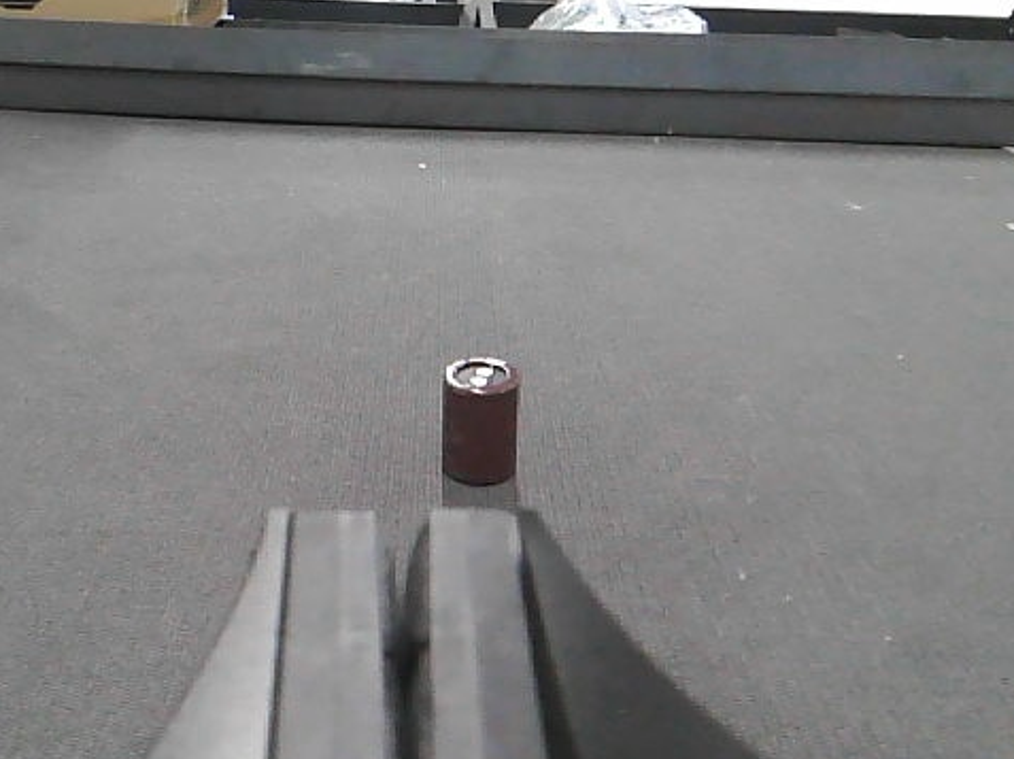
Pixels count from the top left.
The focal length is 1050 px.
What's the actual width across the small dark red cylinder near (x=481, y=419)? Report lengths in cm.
2.8 centimeters.

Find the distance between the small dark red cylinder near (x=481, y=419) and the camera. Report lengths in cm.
38.9 centimeters.

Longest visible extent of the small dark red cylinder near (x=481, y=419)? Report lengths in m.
0.049 meters.

